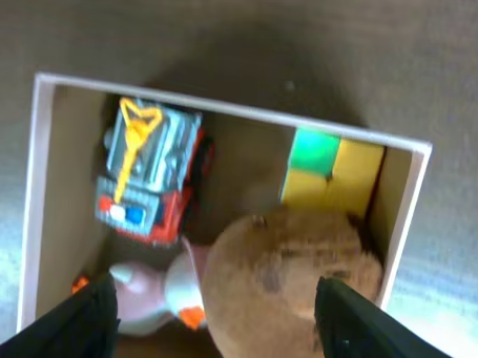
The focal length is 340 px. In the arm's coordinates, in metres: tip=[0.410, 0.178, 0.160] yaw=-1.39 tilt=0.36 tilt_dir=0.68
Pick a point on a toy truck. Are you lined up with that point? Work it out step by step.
Toy truck: pixel (159, 146)
Going straight down, the gripper lands at: (261, 190)
Offset right in the image ≈ -0.055 m
Offset up in the image ≈ 0.034 m
Image right, in the arm's axes = (cos(yaw), sin(yaw)) = (cos(-1.39), sin(-1.39)) = (0.180, -0.984)
Image up, in the arm's axes = (-sin(yaw), cos(yaw)) = (0.984, 0.180)
Move = offset right × image right + offset up × image up = -0.055 × (0.180, -0.984) + 0.034 × (0.984, 0.180) = (0.024, 0.060) m
Goal = tip + move = (0.410, 0.178) + (0.024, 0.060) = (0.434, 0.238) m
Distance to move = √(0.024² + 0.060²) = 0.065 m
Lined up (within 0.02 m)? 0.065 ≥ 0.02, so no
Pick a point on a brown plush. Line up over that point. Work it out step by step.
Brown plush: pixel (283, 248)
Going straight down, the gripper lands at: (261, 190)
Offset right in the image ≈ 0.017 m
Offset up in the image ≈ -0.011 m
Image right, in the arm's axes = (cos(yaw), sin(yaw)) = (cos(-1.39), sin(-1.39)) = (0.180, -0.984)
Image up, in the arm's axes = (-sin(yaw), cos(yaw)) = (0.984, 0.180)
Move = offset right × image right + offset up × image up = 0.017 × (0.180, -0.984) + (-0.011) × (0.984, 0.180) = (-0.008, -0.019) m
Goal = tip + move = (0.410, 0.178) + (-0.008, -0.019) = (0.402, 0.159) m
Distance to move = √((-0.008)² + (-0.019)²) = 0.021 m
Lined up before the move (within 0.02 m)? 0.021 ≥ 0.02, so no
